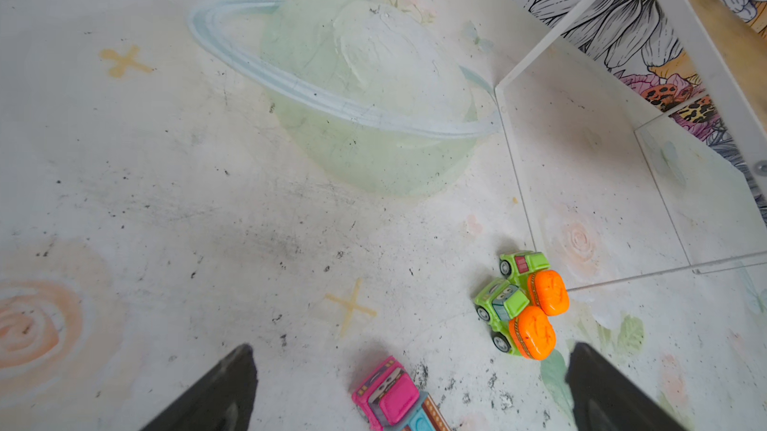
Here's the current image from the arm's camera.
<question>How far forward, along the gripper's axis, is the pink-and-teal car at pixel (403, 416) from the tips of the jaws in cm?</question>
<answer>Approximately 3.0 cm.</answer>
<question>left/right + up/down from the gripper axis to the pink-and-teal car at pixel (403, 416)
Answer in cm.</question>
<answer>Shift 0.4 cm left and 7.7 cm down.</answer>
